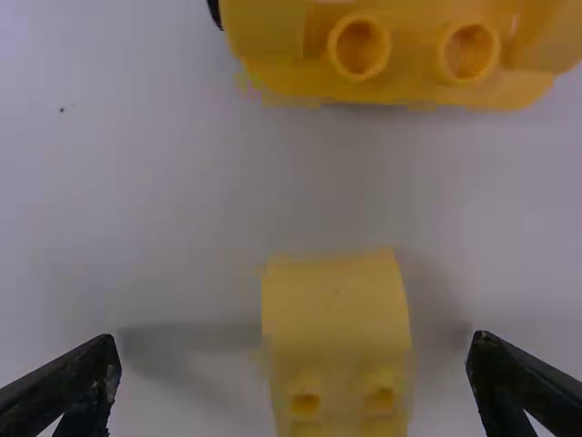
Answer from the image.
Horizontal and vertical move so the jaws point at the loose yellow block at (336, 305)?
right 0 inches / up 1 inch
Tell me how far into the scene the loose yellow block sits, measured from the camera.
3 inches
